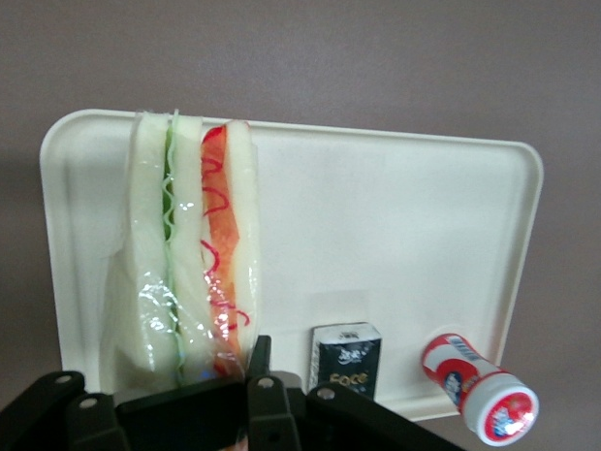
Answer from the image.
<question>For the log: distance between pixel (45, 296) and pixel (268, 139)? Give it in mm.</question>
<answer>191 mm</answer>
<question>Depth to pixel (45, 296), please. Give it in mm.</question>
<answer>260 mm</answer>
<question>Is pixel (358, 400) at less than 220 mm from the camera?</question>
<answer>Yes</answer>
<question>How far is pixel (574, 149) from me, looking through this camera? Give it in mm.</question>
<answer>339 mm</answer>
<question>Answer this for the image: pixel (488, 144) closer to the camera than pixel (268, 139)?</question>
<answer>No</answer>
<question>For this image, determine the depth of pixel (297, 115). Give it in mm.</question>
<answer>272 mm</answer>
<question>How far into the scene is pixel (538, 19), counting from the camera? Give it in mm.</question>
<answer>300 mm</answer>
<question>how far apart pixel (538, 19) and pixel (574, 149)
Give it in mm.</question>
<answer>119 mm</answer>
